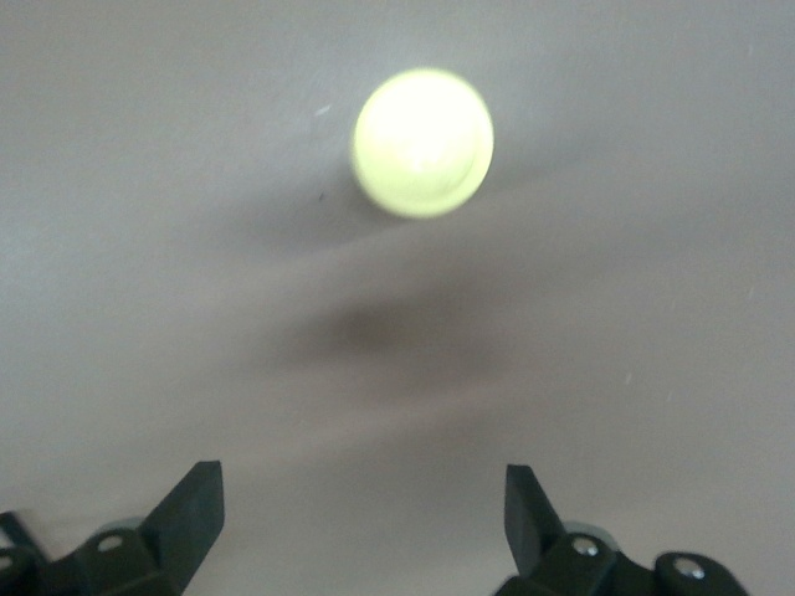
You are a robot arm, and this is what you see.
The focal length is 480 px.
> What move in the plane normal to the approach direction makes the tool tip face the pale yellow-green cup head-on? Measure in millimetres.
20 mm to the right; 122 mm up
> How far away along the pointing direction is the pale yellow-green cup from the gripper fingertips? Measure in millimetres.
40 mm
